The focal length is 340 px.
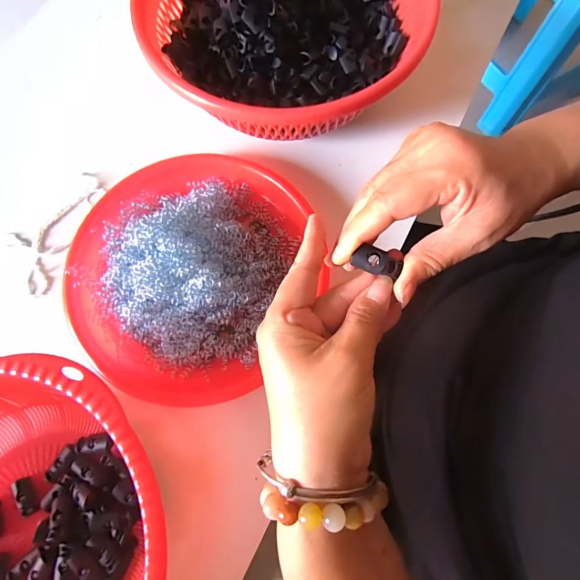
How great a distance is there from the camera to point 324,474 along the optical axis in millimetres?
149

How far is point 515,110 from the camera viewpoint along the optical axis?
860 millimetres

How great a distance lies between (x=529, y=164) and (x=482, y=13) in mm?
387

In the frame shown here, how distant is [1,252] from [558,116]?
46.6 centimetres

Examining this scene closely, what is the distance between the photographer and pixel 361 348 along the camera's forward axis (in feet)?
0.544

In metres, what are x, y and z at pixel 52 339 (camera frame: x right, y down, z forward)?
(-0.214, 0.044, 0.304)

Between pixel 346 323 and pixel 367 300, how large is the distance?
0.020 metres

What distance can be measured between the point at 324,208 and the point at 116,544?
0.324m

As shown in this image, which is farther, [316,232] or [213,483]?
[213,483]

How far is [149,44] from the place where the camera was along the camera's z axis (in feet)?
0.927

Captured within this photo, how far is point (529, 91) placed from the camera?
822mm

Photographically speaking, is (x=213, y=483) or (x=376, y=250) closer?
(x=376, y=250)

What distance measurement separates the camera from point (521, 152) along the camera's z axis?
0.183 metres

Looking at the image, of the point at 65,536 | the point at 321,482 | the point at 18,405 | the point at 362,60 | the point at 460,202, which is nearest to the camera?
the point at 321,482

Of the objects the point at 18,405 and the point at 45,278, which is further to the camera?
the point at 45,278

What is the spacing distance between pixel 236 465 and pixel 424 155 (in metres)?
0.267

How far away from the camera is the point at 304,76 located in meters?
0.302

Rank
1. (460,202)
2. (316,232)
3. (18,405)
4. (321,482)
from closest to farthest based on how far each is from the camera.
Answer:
(321,482) → (460,202) → (316,232) → (18,405)

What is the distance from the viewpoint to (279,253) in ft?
1.045

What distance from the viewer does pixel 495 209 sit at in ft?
0.573

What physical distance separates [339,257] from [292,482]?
116 millimetres

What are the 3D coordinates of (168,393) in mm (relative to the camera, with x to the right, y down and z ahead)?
(-98, 83, 273)

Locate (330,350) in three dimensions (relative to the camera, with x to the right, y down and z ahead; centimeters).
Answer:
(2.0, 3.0, 16.7)
